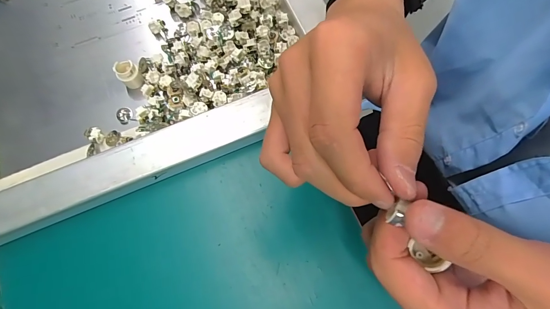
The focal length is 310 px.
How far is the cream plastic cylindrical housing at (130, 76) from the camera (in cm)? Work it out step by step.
Edges: (113, 71), (142, 71)
Actual size ≈ 2.8 cm
Apparent size = 142 - 113 = 29 px
Distance = focal length * actual size / apparent size = 310 * 2.8 / 29 = 29.9 cm
